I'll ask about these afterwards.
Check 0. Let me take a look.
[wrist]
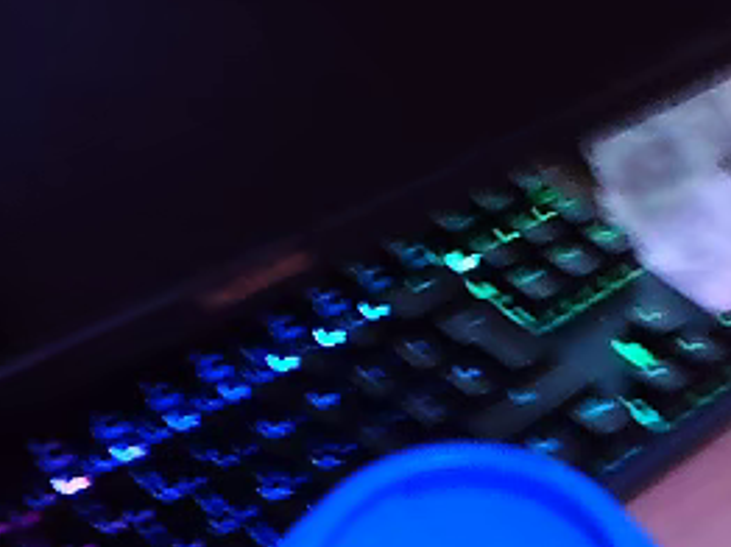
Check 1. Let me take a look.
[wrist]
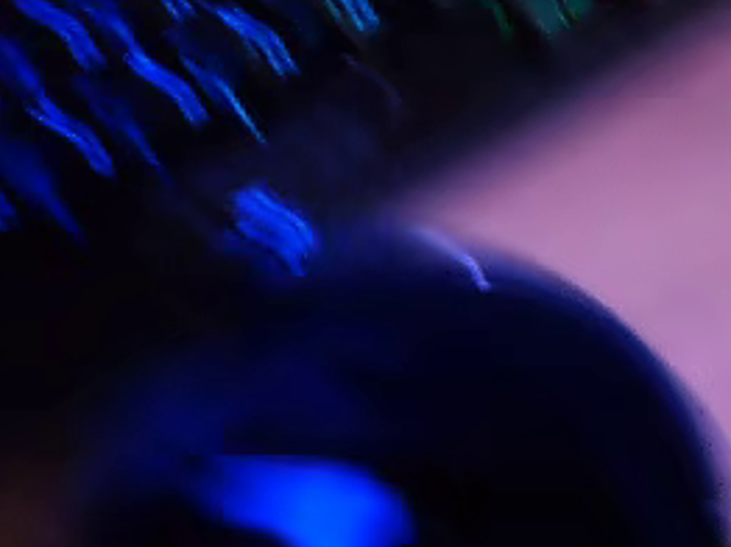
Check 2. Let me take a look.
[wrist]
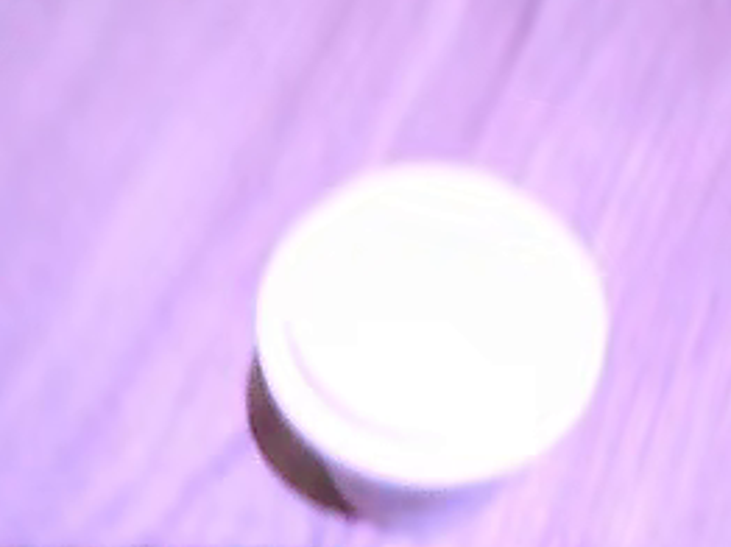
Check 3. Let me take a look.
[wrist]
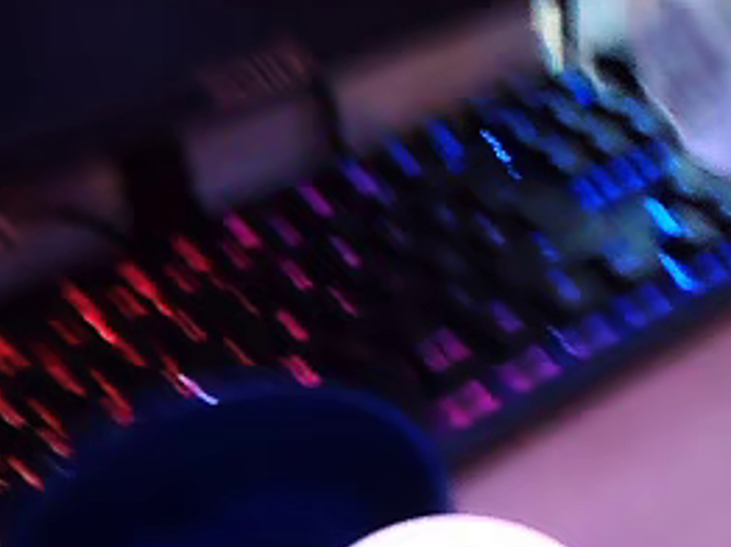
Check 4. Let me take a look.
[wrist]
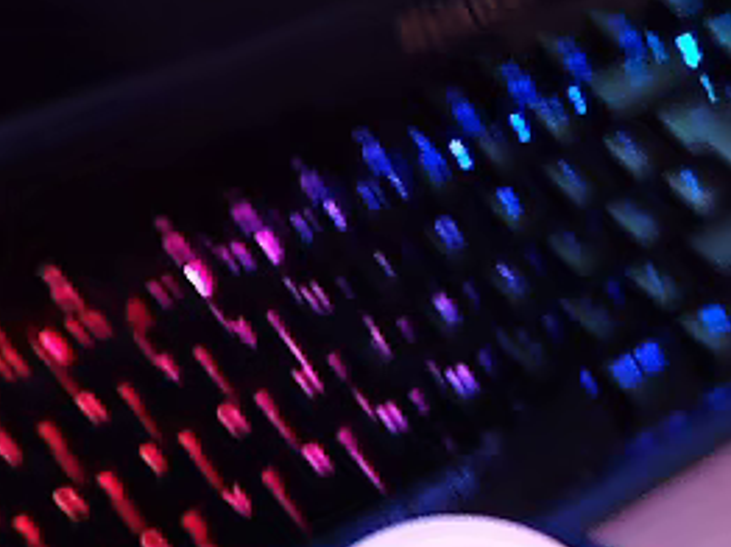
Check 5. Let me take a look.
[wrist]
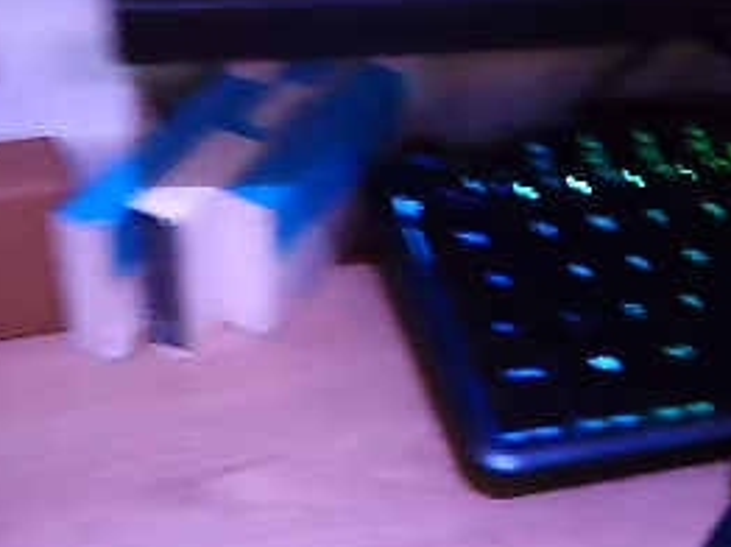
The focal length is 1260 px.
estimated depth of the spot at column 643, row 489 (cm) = 36.1
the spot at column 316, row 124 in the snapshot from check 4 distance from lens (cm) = 33.4
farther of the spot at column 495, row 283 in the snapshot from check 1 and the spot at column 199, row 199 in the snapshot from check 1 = spot at column 199, row 199 in the snapshot from check 1
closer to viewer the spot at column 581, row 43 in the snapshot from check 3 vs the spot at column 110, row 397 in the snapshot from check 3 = spot at column 110, row 397 in the snapshot from check 3
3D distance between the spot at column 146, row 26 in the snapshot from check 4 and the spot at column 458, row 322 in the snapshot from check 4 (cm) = 11.0
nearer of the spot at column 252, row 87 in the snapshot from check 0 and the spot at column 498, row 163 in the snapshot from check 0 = spot at column 252, row 87 in the snapshot from check 0
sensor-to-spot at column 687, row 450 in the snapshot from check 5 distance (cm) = 37.0
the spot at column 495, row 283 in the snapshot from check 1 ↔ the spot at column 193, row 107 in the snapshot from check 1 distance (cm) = 8.7
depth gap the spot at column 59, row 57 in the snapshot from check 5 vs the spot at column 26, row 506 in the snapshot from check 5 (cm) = 6.3
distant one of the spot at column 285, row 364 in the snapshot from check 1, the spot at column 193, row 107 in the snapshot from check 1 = spot at column 193, row 107 in the snapshot from check 1
